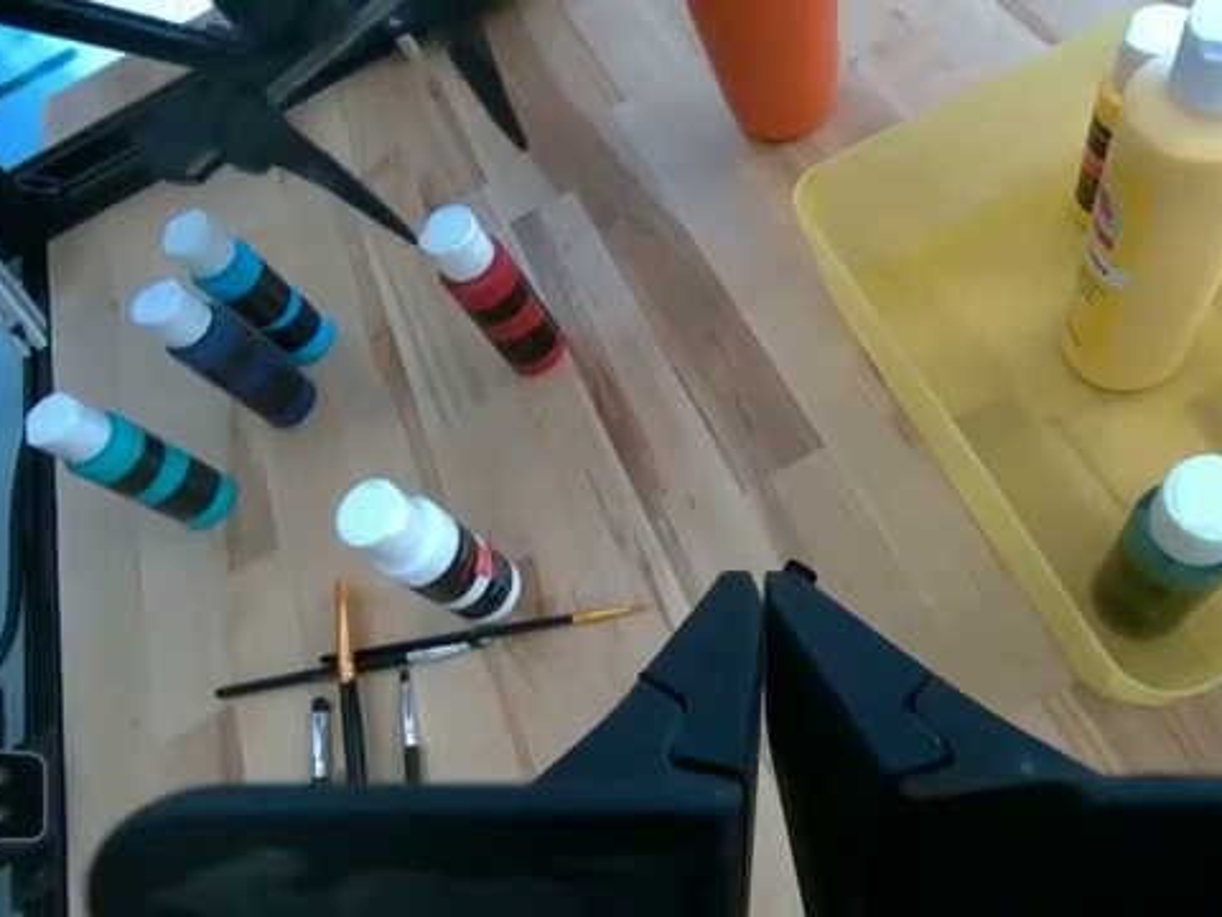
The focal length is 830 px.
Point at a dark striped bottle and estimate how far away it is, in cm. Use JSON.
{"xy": [105, 447], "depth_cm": 38.6}
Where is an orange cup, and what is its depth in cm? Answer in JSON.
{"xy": [767, 36], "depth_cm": 39.6}
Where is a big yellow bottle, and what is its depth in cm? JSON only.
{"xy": [1215, 100], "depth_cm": 23.3}
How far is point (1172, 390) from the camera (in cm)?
35.1
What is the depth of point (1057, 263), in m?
0.392
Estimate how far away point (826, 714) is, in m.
0.071
